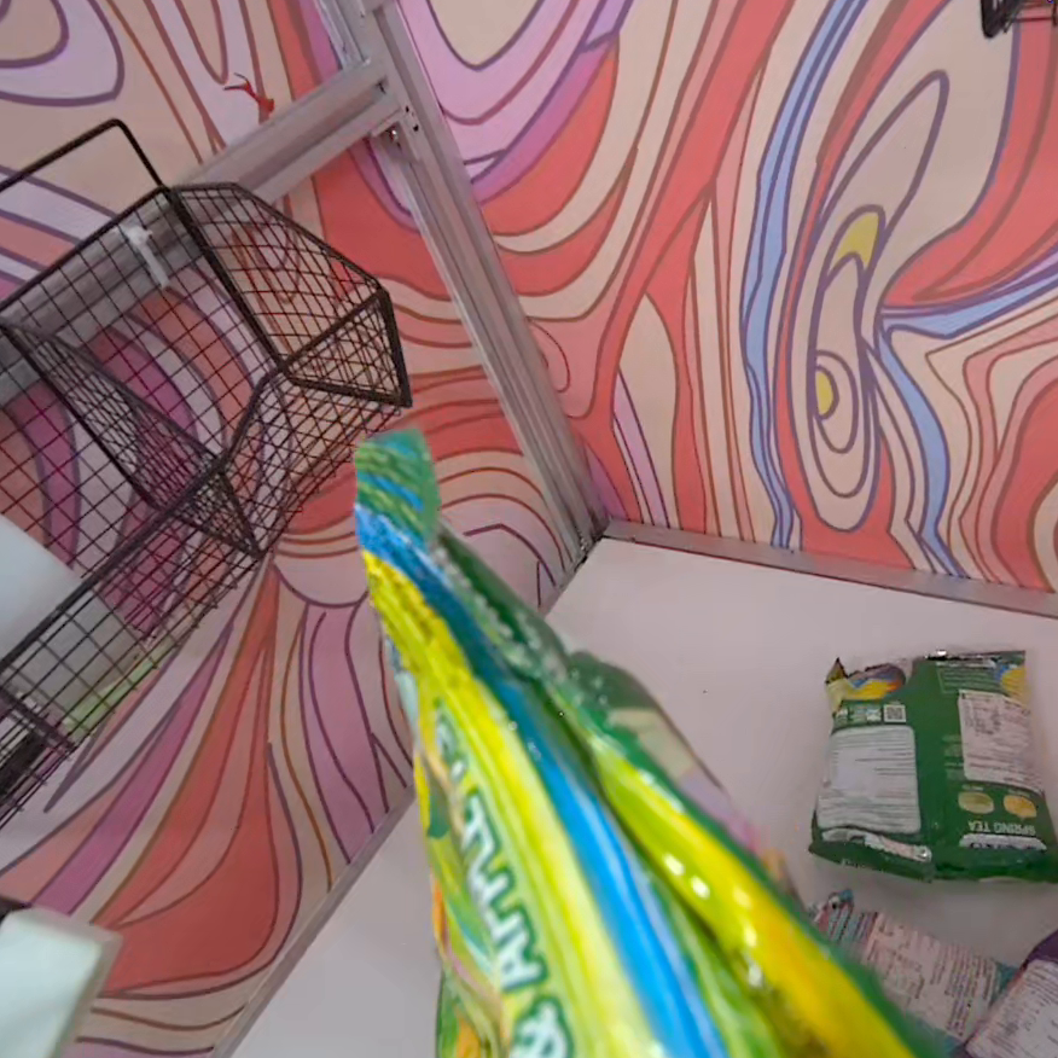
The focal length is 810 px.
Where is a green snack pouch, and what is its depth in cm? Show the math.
Pixel: (935, 804)
Endpoints: (940, 878), (944, 654)
Span in pixels = √((944 − 940)² + (878 − 654)²) = 224 px
True span ≈ 13.8 cm
Depth = focal length × true span / span in pixels = 810 × 13.8 / 224 = 49.9 cm
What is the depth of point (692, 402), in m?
0.66
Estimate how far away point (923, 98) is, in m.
0.43
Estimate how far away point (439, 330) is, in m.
0.65
